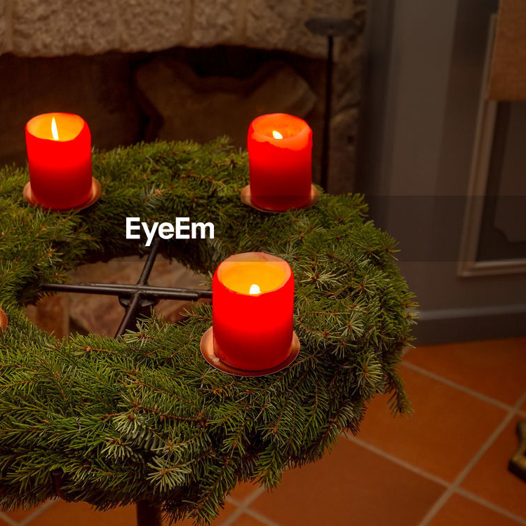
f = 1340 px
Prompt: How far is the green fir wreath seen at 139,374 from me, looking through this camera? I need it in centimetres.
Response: 135.2

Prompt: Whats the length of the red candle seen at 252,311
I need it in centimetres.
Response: 11.8

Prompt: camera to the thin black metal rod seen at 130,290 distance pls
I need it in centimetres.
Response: 151.3

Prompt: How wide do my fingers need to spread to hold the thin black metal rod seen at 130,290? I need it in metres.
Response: 0.012

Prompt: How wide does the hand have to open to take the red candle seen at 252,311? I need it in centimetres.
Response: 7.8

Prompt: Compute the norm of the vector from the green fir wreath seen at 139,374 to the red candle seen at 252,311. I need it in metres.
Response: 0.136

